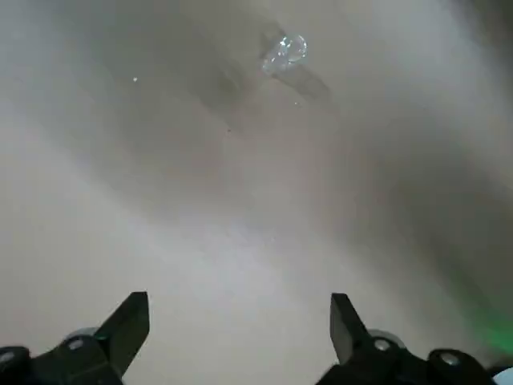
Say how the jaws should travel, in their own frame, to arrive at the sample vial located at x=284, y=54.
3.5 centimeters to the right, then 18.4 centimeters up, then 21.5 centimeters forward
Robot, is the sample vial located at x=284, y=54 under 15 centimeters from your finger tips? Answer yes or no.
no
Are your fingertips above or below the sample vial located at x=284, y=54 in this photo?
below
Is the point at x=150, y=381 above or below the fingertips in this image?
below
